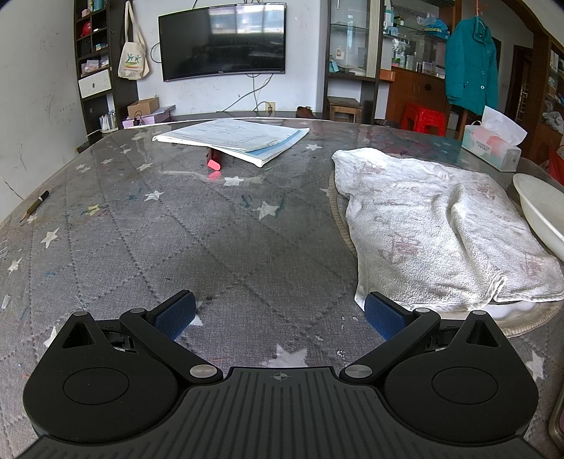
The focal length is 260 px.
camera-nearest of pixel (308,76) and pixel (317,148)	pixel (317,148)
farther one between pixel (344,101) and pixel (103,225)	pixel (344,101)
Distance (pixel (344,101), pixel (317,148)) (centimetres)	185
